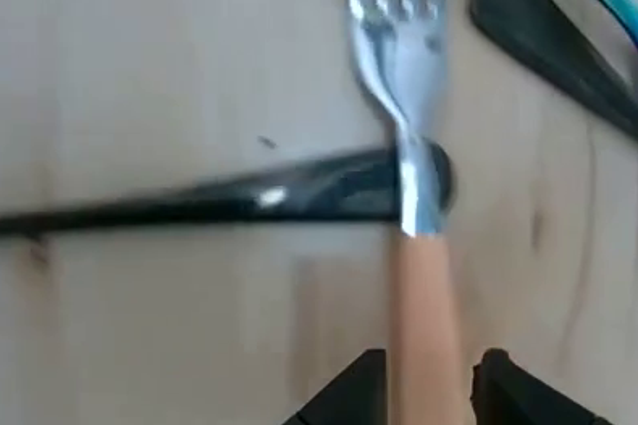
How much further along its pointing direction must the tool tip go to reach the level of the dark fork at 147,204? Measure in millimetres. Still 12 millimetres.
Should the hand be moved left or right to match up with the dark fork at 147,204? Hmm, left.
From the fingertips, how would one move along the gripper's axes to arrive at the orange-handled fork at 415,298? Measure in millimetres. Travel 2 millimetres left, 7 millimetres up and 25 millimetres forward.
